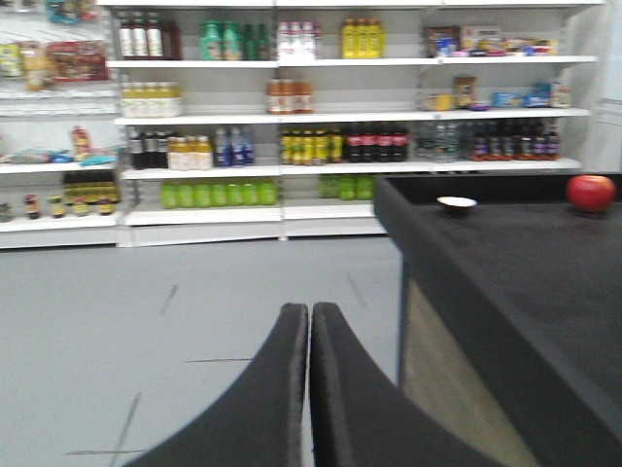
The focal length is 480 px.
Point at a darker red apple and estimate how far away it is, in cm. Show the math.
Pixel: (590, 194)
Edges: (590, 175), (590, 211)
Apparent size = 211 − 175 = 36 px
Real size ≈ 8.5 cm
Depth = focal length × real size / apparent size = 480 × 8.5 / 36 = 113.3 cm
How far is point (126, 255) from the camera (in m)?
2.665
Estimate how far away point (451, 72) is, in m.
3.060
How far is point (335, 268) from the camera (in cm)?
250.3
